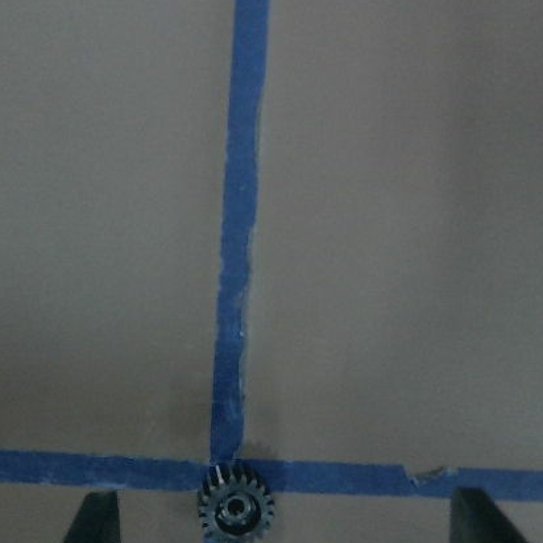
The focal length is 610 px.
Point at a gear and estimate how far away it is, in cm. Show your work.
Location: (235, 498)
Edges: (199, 508), (271, 499)
Span in the image = √((271 − 199)² + (508 − 499)²) = 73 px
True span ≈ 2.2 cm
Depth = focal length × true span / span in the image = 610 × 2.2 / 73 = 18.4 cm
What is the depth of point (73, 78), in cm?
17.6
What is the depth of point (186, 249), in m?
0.181
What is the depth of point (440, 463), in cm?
18.8
